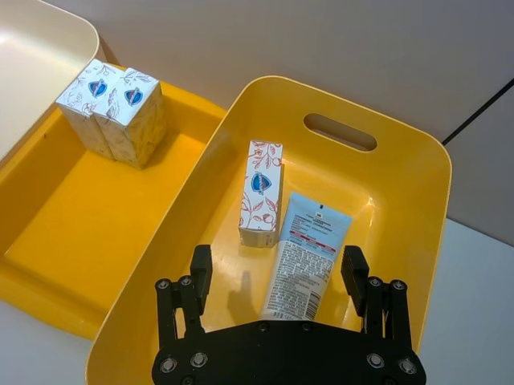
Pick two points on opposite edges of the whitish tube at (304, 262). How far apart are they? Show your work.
Actual span ≈ 5.9 cm
Edge pixels: (277, 255), (331, 269)
Apparent span = √((331 - 277)² + (269 - 255)²) = 56 px
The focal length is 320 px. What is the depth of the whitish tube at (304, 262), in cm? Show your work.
Depth = focal length · actual span / apparent span = 320 · 5.9 / 56 = 33.7 cm
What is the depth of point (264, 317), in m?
0.29
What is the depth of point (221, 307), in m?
0.33
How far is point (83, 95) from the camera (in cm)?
29.2
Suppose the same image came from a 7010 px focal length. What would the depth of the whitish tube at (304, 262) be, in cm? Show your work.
Depth = focal length · actual span / apparent span = 7010 · 5.9 / 56 = 738.6 cm
